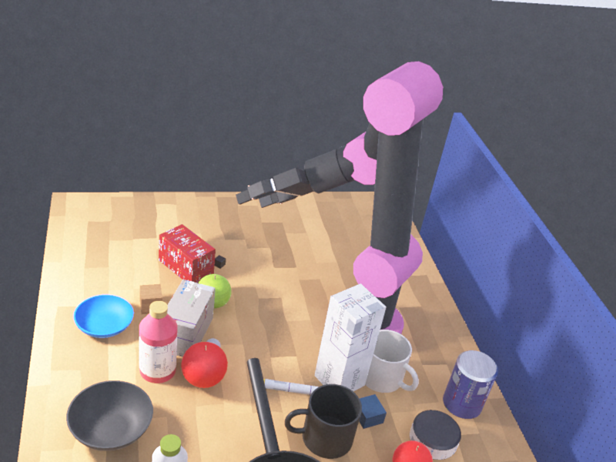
Which of the two, the box @ (x=186, y=254) or the bottle @ (x=158, y=344), is further from the camera?
Answer:
the box
Pick the nearer of point (x=18, y=249) and the can @ (x=436, y=433).
Answer:
the can @ (x=436, y=433)
Estimate depth: the bowl @ (x=103, y=316).
Answer:
1.40 m
Point (x=365, y=359) is how far from the camera?
Answer:
1.29 m
2 m — is point (x=396, y=456) closer than that to the camera?
Answer:
yes
For this image, determine the depth of point (x=383, y=188).
Answer:
1.25 m
